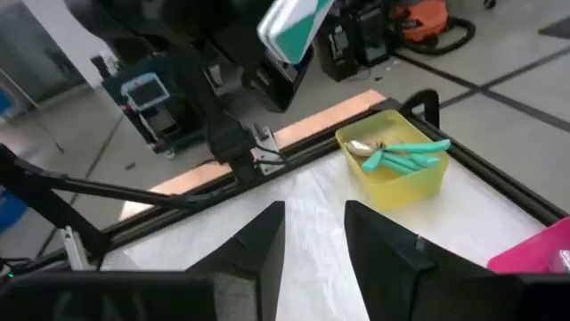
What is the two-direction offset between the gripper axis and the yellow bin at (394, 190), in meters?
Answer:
Right: 0.156 meters, down: 0.139 meters
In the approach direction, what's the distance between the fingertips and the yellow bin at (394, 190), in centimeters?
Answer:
About 30.2 centimeters
